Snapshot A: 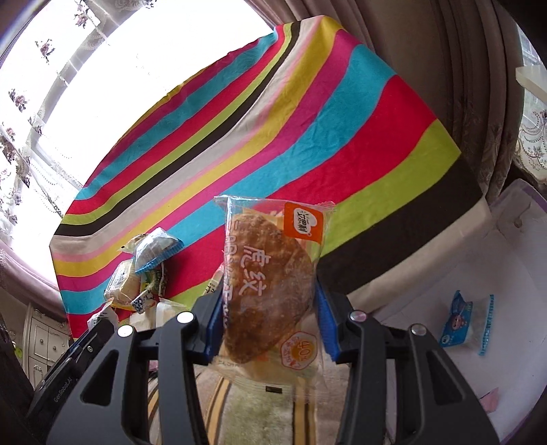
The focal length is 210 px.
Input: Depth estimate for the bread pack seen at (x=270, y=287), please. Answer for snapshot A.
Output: Roughly 3.8 inches.
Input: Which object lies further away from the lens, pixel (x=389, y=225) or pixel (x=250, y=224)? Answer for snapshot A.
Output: Pixel (x=389, y=225).
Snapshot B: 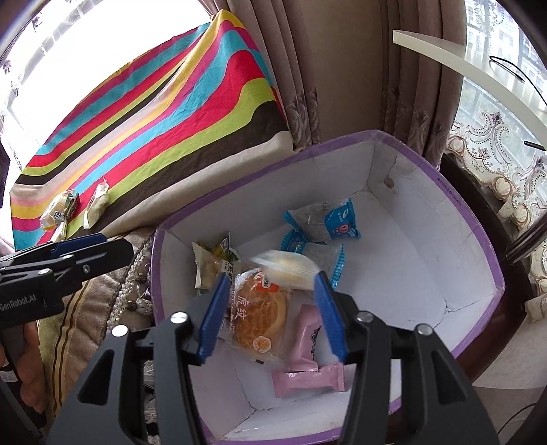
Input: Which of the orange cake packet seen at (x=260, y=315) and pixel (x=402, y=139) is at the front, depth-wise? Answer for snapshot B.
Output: The orange cake packet seen at (x=260, y=315).
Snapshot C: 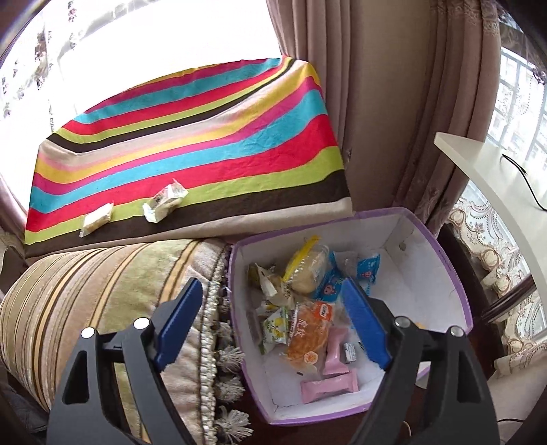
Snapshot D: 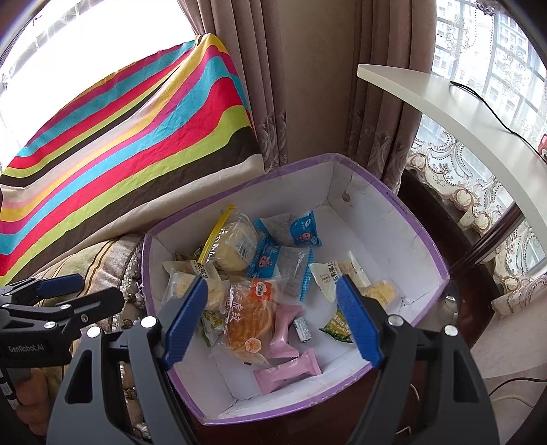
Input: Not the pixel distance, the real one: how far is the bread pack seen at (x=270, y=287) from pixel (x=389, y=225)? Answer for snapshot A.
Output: Roughly 5.2 inches.
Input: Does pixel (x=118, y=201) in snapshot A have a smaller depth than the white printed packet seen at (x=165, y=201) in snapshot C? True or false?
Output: False.
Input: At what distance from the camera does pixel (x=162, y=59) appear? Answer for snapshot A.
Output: Roughly 15.8 inches.
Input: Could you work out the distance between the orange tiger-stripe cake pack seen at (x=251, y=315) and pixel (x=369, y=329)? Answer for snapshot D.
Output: Roughly 7.5 inches.
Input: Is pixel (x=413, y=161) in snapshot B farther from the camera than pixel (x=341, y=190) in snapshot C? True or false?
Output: False.
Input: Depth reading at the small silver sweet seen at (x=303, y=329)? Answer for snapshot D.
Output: Roughly 9.8 inches.
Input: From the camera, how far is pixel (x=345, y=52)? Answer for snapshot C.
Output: Roughly 16.2 inches.
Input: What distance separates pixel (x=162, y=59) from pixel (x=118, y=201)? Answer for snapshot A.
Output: Roughly 17.1 inches.
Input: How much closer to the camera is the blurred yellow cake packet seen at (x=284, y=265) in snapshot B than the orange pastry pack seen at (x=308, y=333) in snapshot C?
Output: 1.7 inches.
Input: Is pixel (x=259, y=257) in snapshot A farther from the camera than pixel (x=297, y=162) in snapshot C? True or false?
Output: False.
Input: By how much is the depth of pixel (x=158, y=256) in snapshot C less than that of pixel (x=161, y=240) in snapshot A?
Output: 2.0 inches.
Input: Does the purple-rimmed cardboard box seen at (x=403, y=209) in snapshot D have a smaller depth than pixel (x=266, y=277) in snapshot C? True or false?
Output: True.
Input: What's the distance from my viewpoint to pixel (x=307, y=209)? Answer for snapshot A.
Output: Roughly 4.7 inches.
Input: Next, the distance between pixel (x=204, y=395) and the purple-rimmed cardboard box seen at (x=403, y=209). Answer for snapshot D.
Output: Roughly 12.6 inches.
